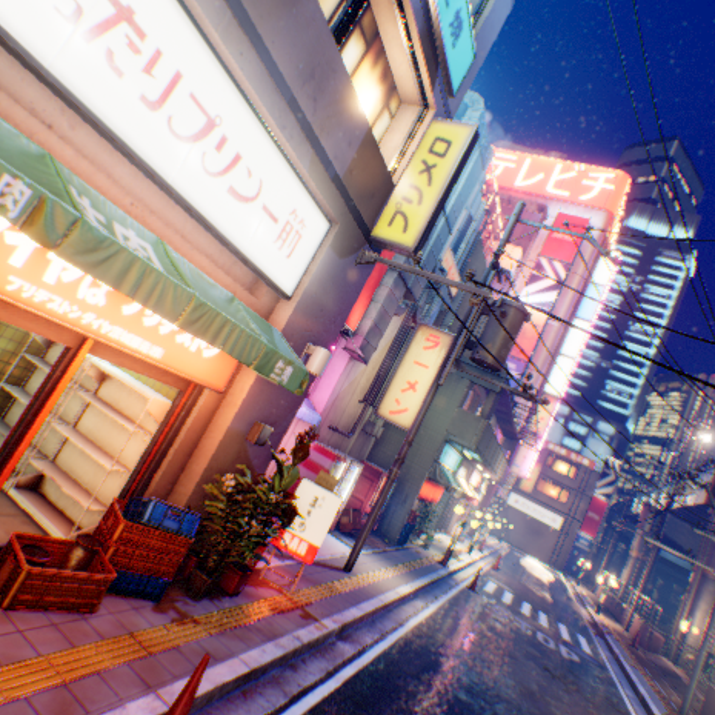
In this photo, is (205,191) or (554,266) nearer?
(205,191)

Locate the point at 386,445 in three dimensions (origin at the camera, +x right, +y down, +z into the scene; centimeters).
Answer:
(112, 332, 1939)

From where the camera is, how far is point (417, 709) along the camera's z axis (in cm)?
737

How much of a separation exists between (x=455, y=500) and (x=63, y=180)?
29952 mm

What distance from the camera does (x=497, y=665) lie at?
11383 millimetres

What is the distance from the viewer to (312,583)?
941cm

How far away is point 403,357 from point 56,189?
13.3 metres

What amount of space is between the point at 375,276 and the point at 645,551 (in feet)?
149

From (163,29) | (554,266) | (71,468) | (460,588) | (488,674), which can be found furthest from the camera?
(554,266)

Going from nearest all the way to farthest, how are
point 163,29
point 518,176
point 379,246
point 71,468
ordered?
point 163,29, point 71,468, point 379,246, point 518,176

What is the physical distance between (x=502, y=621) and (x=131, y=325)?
50.2ft

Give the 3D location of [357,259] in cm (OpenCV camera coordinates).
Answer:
(0, -165, 805)

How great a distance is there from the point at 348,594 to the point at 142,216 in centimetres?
811

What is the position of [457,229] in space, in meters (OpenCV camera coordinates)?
(3.36, -4.33, 16.32)

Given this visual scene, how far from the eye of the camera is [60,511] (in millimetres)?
6618

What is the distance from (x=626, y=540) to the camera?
69138mm

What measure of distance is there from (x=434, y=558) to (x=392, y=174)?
50.7 feet

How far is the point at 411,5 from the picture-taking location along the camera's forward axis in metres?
6.64

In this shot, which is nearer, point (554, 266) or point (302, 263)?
point (302, 263)

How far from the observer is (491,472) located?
85.6ft

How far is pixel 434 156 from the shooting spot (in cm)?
823

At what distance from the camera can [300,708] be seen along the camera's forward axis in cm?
588

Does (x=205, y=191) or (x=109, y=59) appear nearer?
(x=109, y=59)
